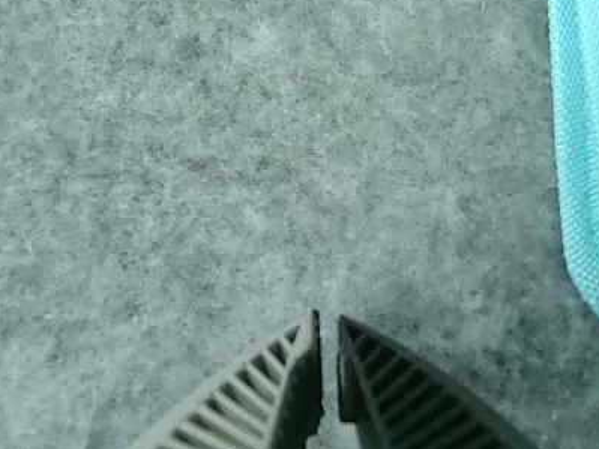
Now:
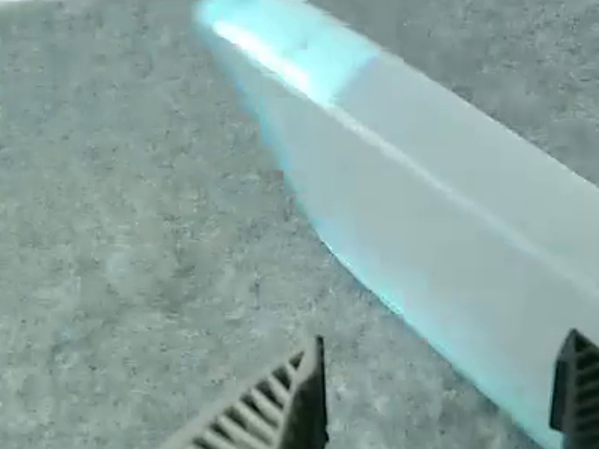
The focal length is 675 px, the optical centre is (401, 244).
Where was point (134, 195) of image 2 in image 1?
out of view
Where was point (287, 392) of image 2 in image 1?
on the gripper
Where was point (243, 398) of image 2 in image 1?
on the gripper
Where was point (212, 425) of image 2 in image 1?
on the gripper
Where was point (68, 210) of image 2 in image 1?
out of view
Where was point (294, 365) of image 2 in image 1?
on the gripper
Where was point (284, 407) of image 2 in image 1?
on the gripper
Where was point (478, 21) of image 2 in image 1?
out of view
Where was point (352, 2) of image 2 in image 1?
out of view
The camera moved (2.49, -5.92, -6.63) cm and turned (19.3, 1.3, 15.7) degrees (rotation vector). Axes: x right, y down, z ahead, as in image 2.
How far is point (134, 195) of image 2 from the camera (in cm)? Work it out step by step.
In image 1: out of view, so can't triangulate
Depth by eye ≈ 29.2 cm
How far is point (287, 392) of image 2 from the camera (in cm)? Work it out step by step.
In image 1: it moves with the camera, so can't triangulate
Depth by eye ≈ 11.0 cm
